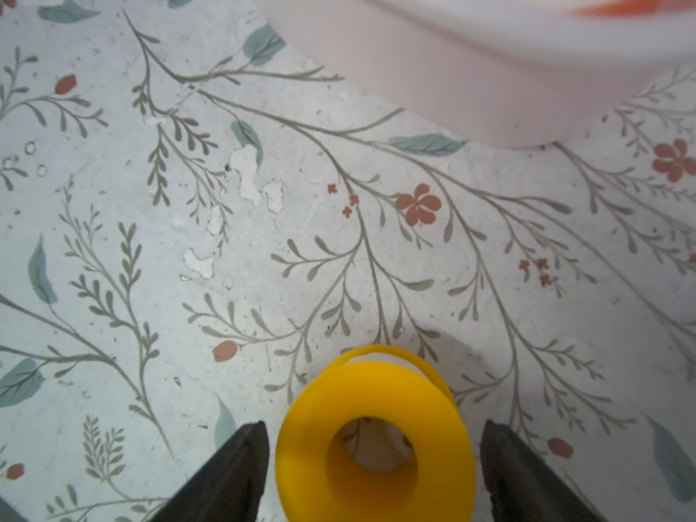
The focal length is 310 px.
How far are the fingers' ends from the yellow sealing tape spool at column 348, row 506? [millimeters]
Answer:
17 mm in a straight line.
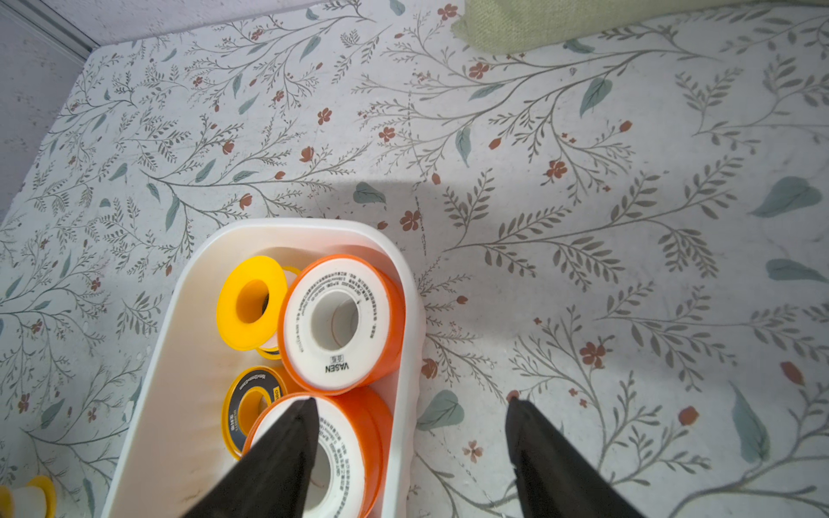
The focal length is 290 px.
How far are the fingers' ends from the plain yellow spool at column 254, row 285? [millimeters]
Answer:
157 mm in a straight line.
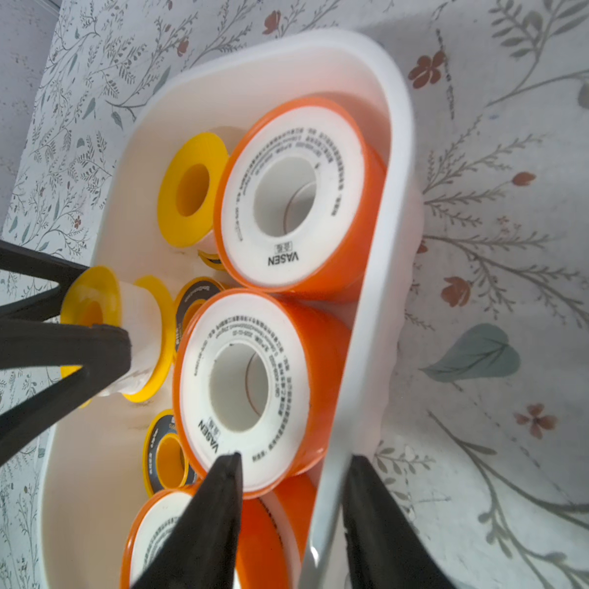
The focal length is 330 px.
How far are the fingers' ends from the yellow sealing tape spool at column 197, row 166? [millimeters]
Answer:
146 mm in a straight line.
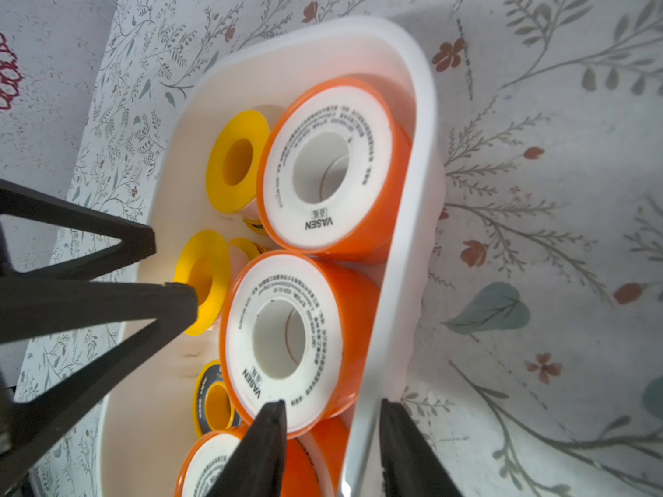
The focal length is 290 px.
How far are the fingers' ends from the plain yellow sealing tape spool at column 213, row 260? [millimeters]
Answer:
110 mm in a straight line.
